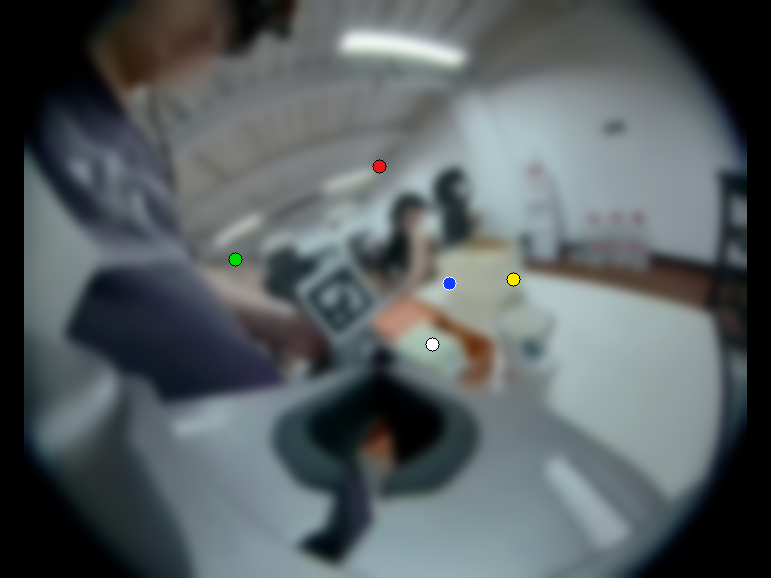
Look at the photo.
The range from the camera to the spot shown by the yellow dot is 14.0 in.
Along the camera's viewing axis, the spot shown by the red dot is 167.7 in out.
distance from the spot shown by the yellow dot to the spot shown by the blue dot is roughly 7.0 in
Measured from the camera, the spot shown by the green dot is 176.2 in away.
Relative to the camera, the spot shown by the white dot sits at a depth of 8.4 in.
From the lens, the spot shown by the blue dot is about 19.1 in away.
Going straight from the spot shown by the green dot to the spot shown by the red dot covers 210.0 in.
